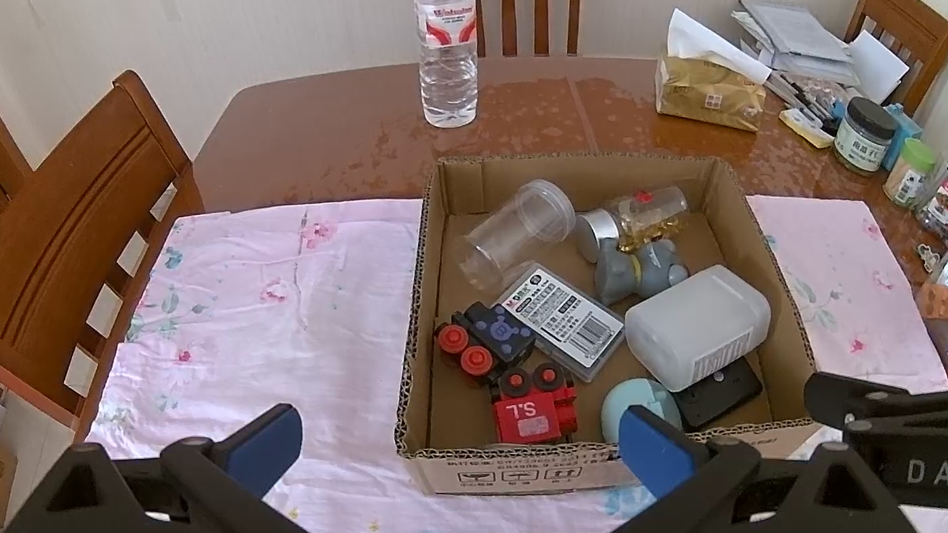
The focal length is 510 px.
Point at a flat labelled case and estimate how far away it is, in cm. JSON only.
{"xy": [559, 320], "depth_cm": 34.3}
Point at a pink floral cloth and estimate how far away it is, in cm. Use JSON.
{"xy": [276, 310], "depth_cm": 40.0}
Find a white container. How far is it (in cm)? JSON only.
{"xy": [699, 327], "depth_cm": 29.2}
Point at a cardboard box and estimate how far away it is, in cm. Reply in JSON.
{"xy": [535, 470], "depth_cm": 25.7}
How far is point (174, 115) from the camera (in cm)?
134.7
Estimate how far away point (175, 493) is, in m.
0.082
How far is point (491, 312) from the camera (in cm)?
32.9
